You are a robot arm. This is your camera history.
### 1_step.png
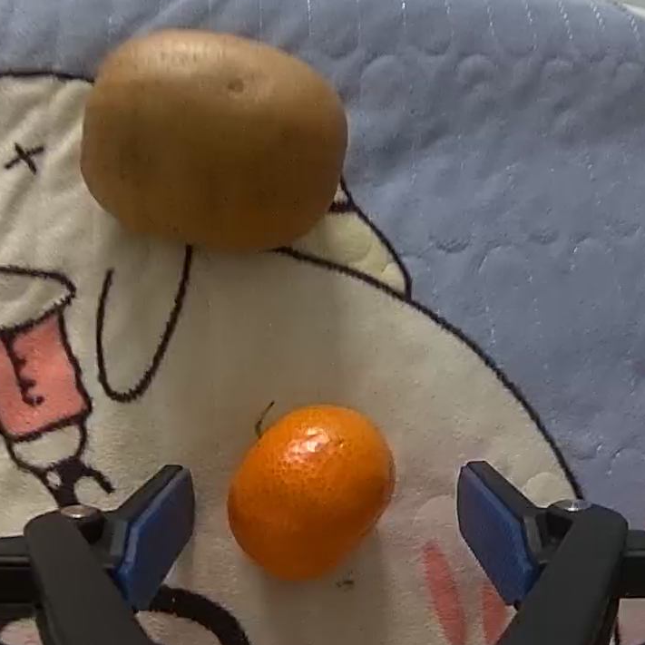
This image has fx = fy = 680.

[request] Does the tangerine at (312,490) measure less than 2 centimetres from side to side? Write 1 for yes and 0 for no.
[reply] 0
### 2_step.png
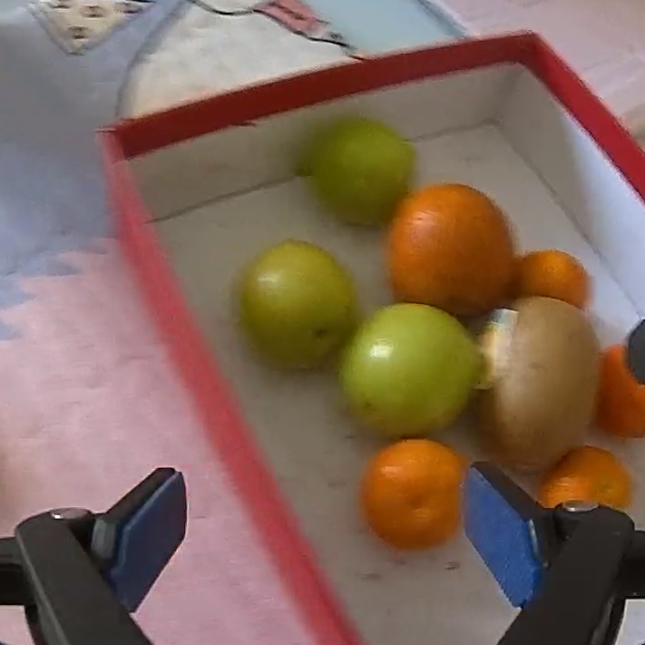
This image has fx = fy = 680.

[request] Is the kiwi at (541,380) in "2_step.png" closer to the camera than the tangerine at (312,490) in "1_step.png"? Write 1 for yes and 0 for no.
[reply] 0
